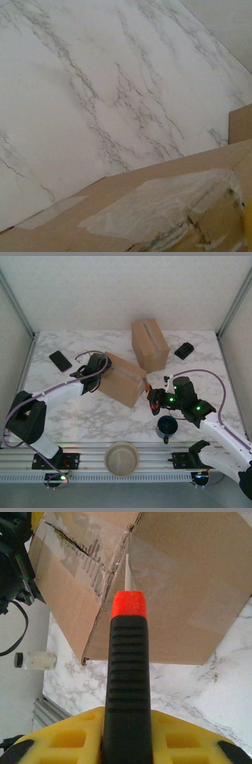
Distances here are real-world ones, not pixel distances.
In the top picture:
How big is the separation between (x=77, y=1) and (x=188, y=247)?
289 millimetres

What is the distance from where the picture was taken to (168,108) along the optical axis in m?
0.321

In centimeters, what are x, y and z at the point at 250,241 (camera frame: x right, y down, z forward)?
(4.4, 4.1, 9.3)

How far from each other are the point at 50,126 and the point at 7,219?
87 mm

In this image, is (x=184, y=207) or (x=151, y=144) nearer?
(x=184, y=207)

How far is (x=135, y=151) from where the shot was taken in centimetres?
27.5

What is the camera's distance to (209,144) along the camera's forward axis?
1.125ft

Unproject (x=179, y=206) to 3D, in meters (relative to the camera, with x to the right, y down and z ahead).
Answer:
(0.019, 0.028, 0.090)

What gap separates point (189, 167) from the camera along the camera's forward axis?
5.25 inches

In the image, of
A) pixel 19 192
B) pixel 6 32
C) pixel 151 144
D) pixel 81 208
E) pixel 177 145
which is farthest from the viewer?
pixel 177 145

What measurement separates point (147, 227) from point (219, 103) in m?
0.327

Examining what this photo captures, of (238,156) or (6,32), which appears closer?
(238,156)

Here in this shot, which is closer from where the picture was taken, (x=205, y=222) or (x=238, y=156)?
(x=205, y=222)

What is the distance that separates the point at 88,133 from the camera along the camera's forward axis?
251 mm

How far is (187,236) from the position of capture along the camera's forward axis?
0.262 ft

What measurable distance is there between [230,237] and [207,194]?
0.016m

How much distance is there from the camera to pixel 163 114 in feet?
1.027

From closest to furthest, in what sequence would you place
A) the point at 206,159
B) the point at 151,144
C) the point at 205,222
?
the point at 205,222
the point at 206,159
the point at 151,144

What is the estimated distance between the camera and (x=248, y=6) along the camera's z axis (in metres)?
0.372

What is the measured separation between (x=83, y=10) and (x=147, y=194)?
24.7cm

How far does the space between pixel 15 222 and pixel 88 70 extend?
0.165m

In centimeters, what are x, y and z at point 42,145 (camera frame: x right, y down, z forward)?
(-7.5, 1.7, 22.3)

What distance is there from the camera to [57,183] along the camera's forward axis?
22.0 cm
